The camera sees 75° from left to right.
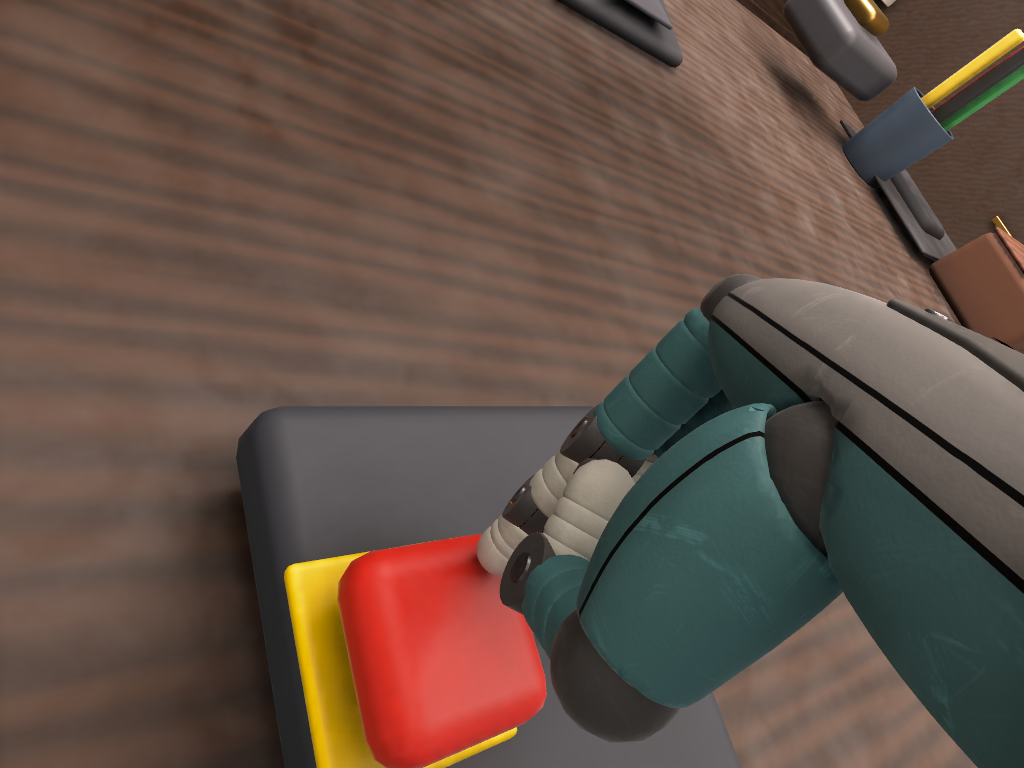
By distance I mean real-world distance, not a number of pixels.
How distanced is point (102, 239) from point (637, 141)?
1.315 ft

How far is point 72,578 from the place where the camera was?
0.528ft

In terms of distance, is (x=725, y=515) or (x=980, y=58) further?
(x=980, y=58)

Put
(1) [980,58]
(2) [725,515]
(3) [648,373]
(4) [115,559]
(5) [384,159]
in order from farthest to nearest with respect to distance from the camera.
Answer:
(1) [980,58]
(5) [384,159]
(4) [115,559]
(3) [648,373]
(2) [725,515]

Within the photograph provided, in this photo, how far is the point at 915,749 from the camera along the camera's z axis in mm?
352

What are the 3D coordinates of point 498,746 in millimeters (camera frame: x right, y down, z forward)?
(-3, 90, 166)

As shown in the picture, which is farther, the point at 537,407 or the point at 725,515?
the point at 537,407

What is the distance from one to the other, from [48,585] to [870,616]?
173 millimetres

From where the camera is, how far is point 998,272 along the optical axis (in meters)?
0.875

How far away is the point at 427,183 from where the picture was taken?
1.055 ft

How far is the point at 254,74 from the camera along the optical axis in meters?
0.283

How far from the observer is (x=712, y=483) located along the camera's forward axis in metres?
0.076

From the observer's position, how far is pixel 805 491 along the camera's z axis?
0.236 ft

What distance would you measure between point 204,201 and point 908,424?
9.31 inches

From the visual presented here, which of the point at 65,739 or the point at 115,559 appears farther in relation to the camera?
the point at 115,559

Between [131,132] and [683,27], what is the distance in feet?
2.249

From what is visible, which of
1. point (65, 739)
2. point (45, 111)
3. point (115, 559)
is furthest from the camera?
point (45, 111)

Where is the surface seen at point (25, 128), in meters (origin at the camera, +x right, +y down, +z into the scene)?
(-0.151, -0.079, 0.208)

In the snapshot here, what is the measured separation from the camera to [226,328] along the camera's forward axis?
0.218 meters

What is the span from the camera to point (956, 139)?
5.951 feet

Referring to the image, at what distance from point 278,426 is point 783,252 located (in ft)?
1.768

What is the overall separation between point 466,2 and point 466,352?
28.5 cm

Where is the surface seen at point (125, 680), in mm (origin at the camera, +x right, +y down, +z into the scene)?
(-91, 70, 158)
